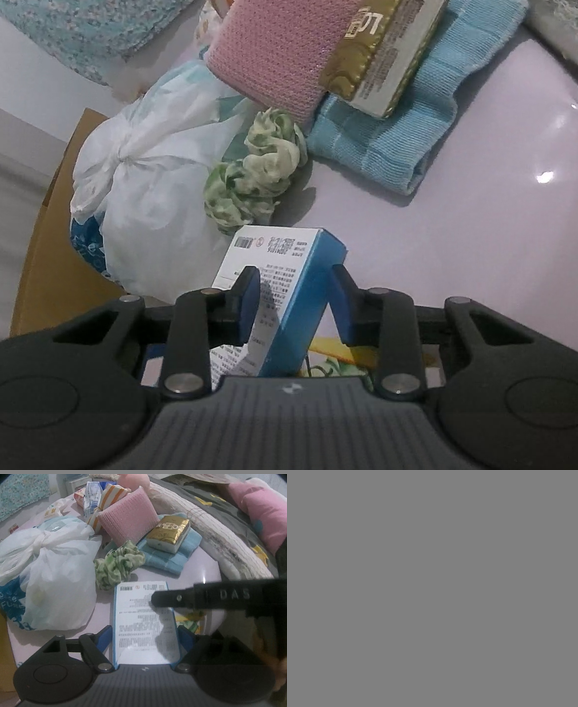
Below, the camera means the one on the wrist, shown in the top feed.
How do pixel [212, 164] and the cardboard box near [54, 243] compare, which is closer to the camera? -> Pixel [212, 164] is in front.
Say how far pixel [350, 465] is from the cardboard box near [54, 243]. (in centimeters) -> It's about 44.2 centimeters.
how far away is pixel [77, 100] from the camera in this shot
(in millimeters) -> The depth is 1688 millimeters.
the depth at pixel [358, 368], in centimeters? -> Looks like 13.4 centimeters.
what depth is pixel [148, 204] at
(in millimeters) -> That's 216 millimeters.
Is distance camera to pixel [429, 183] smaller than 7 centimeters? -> No.
